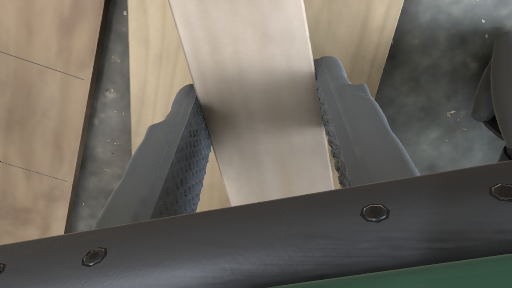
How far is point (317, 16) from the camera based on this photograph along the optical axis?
0.26m

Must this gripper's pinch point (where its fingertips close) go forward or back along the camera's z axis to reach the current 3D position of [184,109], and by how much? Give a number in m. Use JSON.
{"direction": "back", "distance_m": 0.027}

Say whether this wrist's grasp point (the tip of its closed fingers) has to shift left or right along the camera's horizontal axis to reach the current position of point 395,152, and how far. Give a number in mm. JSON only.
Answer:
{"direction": "right", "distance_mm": 32}

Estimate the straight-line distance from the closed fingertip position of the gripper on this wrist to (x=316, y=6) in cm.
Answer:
10.6

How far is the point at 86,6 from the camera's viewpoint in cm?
28.1

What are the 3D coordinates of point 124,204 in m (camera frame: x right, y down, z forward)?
(-0.034, 0.016, 0.107)

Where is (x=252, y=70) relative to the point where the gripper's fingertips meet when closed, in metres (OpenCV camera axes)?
(-0.004, -0.007, -0.025)

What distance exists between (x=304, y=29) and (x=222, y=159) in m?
0.07

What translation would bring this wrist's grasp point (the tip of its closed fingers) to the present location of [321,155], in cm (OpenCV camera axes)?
(2.6, 2.7, -0.6)

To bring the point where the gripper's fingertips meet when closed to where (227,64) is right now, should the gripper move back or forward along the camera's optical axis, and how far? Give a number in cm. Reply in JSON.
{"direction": "back", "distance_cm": 2.6}

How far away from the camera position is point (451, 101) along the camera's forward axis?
1.062 feet

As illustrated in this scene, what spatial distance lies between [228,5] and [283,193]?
0.09 m

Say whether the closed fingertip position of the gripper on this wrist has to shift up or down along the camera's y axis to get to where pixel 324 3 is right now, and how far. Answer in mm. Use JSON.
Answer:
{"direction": "up", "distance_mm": 67}

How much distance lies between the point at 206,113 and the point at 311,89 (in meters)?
0.04

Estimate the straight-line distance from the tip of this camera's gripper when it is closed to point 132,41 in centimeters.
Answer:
13.3

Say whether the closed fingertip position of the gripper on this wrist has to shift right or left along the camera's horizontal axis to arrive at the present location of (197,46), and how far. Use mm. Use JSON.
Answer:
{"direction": "left", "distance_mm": 25}

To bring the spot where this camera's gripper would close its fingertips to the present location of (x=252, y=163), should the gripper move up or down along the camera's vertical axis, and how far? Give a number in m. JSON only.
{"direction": "down", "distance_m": 0.031}

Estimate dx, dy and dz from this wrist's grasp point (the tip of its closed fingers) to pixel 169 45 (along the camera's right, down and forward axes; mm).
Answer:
(-61, -44, 90)

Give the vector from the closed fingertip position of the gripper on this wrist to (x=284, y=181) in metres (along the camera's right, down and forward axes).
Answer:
(0.010, 0.039, 0.001)

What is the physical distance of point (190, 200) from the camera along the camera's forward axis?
0.13 metres
